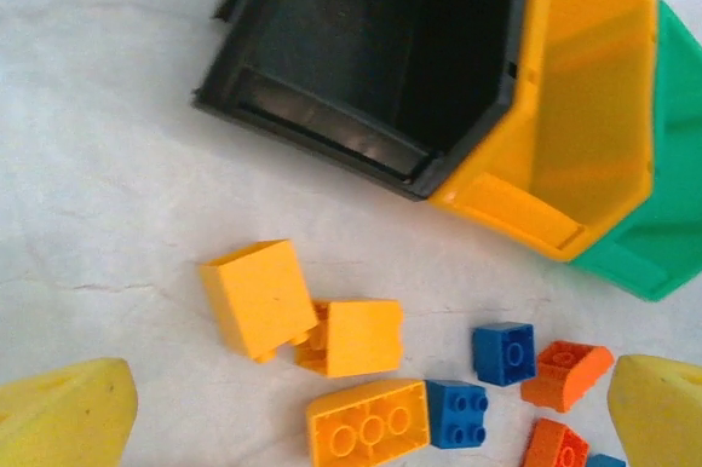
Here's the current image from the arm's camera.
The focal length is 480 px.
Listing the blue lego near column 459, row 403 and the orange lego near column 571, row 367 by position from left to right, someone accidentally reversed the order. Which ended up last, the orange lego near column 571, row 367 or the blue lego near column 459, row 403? the blue lego
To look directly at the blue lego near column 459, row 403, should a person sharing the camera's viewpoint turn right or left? right
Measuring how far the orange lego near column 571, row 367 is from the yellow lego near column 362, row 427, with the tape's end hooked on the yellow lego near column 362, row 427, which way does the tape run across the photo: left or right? right
